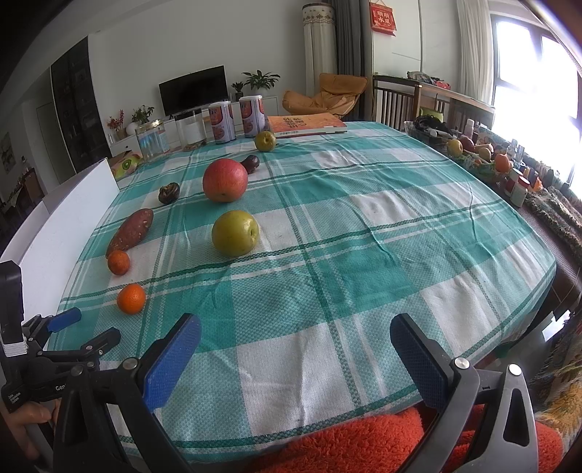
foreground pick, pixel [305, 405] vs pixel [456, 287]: pixel [305, 405]
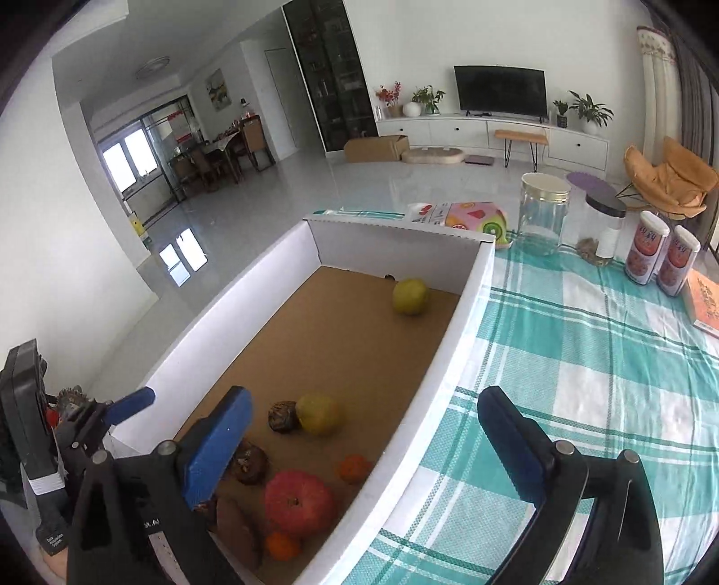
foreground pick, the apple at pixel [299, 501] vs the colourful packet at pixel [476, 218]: the apple
